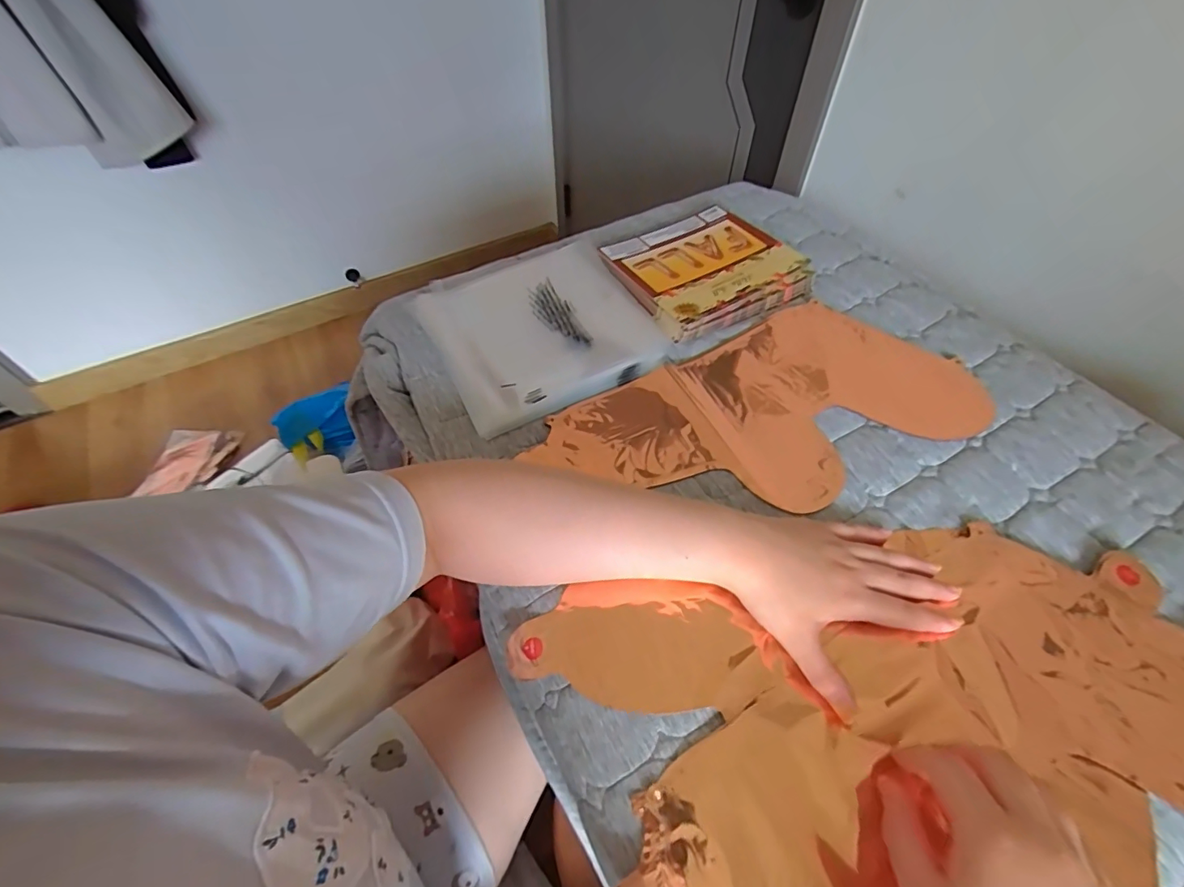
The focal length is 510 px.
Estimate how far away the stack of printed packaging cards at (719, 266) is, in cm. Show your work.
Endpoints: (600, 249), (811, 289)
Physical size ≈ 25.9 cm
Size in pixels = √((811 - 600)² + (289 - 249)²) = 215 px
Distance from the camera = focal length · physical size / size in pixels = 510 · 25.9 / 215 = 61.4 cm
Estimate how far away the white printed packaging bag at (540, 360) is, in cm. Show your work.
Endpoints: (449, 374), (632, 295)
Physical size ≈ 21.5 cm
Size in pixels = √((632 - 449)² + (374 - 295)²) = 199 px
Distance from the camera = focal length · physical size / size in pixels = 510 · 21.5 / 199 = 55.1 cm
